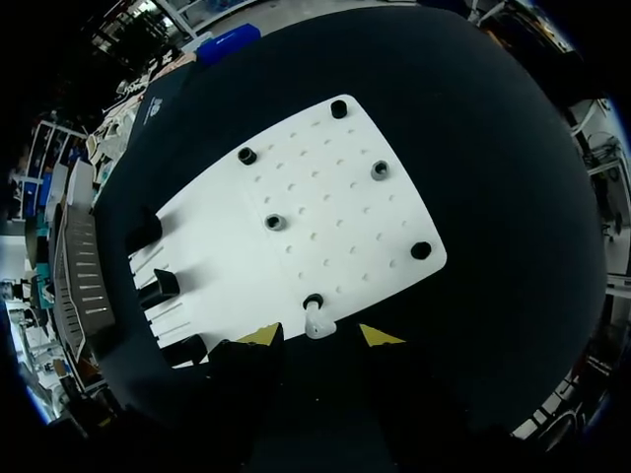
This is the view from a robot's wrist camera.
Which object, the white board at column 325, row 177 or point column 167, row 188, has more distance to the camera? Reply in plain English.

Farther: point column 167, row 188

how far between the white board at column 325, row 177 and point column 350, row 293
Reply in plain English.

They're about 0.08 m apart.

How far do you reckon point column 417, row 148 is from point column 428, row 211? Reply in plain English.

My estimate is 0.05 m.

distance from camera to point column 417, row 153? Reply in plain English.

It's 0.14 m away.

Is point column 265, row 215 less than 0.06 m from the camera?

no

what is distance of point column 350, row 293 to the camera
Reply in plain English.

Its depth is about 0.14 m.

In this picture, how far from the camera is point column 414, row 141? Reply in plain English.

Estimated at 0.14 m.

